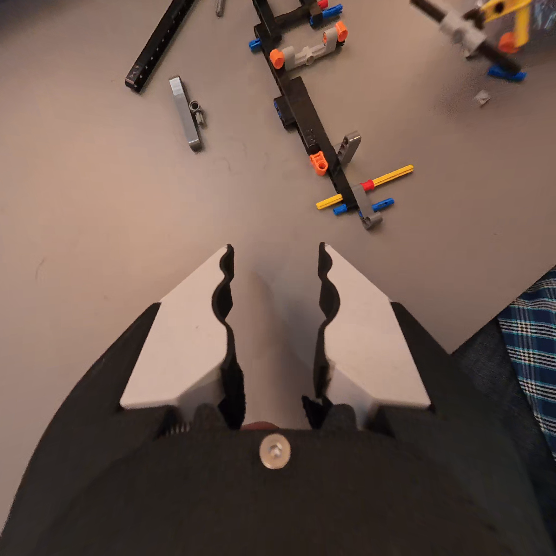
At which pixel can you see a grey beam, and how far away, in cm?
(186,114), 17.8 cm

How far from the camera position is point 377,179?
0.578 feet

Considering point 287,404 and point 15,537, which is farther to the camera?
point 287,404

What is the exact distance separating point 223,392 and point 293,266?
0.384 ft

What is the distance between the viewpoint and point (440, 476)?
4.7 centimetres

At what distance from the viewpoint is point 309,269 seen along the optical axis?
180mm

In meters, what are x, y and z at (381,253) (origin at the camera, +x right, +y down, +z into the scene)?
(0.073, -0.018, 0.180)

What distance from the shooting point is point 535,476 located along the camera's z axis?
0.536 feet

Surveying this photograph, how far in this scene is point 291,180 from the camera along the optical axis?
0.600 feet

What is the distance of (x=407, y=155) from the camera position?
18.2 cm

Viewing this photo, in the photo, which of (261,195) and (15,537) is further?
(261,195)

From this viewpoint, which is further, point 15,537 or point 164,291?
point 164,291

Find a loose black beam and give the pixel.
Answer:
[166, 28]

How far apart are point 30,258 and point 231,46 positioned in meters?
0.214

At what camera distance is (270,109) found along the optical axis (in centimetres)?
18.5

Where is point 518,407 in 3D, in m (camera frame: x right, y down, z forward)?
(0.160, 0.086, 0.173)

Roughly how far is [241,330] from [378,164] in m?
0.153

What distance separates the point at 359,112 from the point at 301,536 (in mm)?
222

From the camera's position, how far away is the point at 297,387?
177mm
